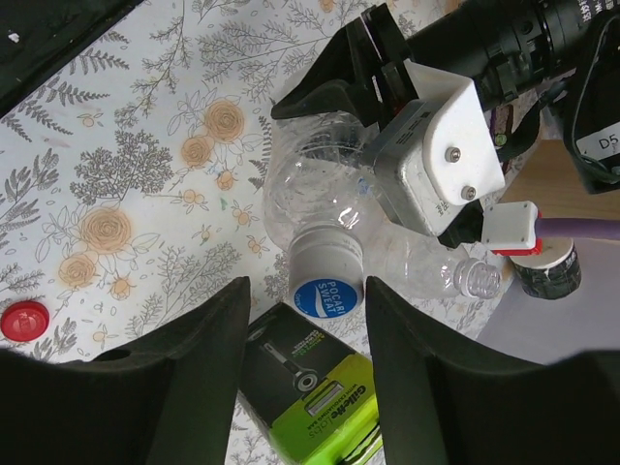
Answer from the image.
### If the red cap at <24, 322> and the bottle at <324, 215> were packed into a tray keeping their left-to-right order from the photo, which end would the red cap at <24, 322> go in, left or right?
left

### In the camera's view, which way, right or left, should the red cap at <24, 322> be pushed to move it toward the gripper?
right

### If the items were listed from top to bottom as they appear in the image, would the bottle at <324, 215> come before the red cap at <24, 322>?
yes

